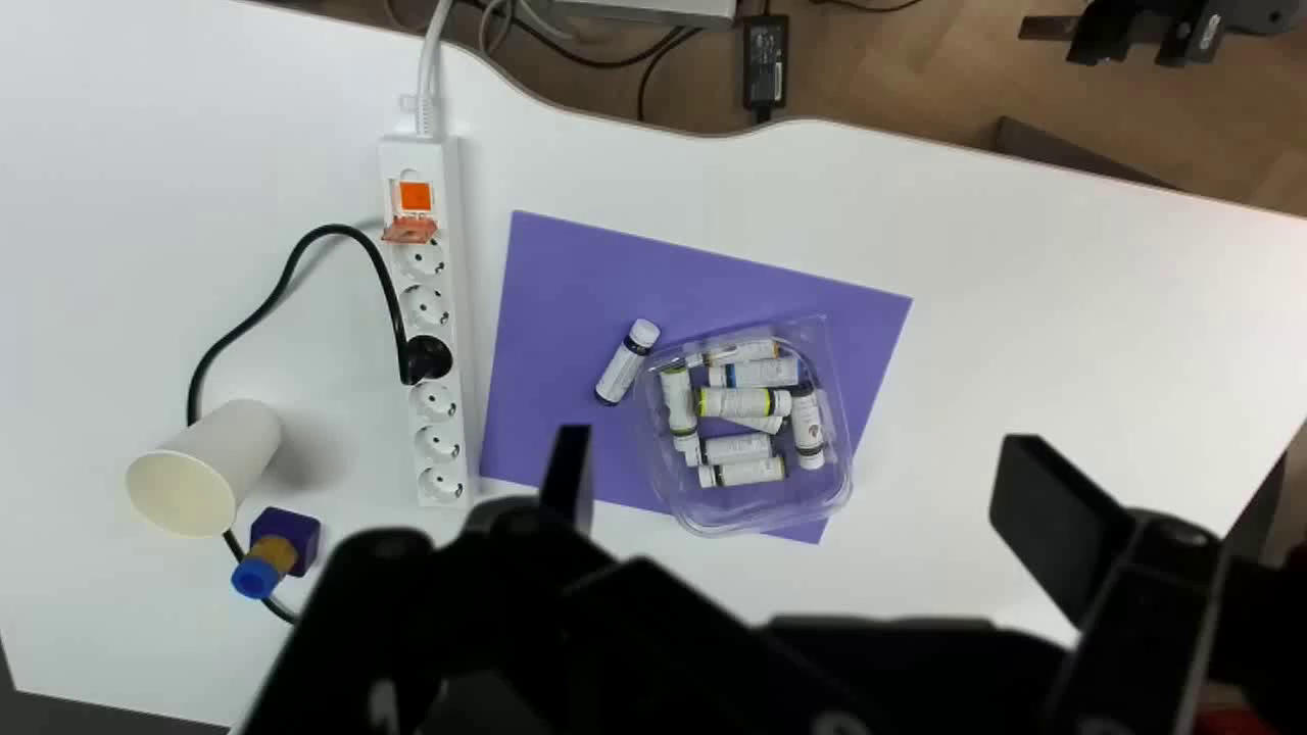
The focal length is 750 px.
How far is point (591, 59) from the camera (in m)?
1.259
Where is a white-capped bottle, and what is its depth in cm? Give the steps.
Location: (628, 358)
Edges: (603, 403), (649, 321)
Apparent size = √((649 − 603)² + (403 − 321)²) = 94 px
True size ≈ 8.0 cm
Distance from the camera = focal length × true size / apparent size = 750 × 8.0 / 94 = 63.8 cm
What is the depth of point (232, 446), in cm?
61.8
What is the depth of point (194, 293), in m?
0.632
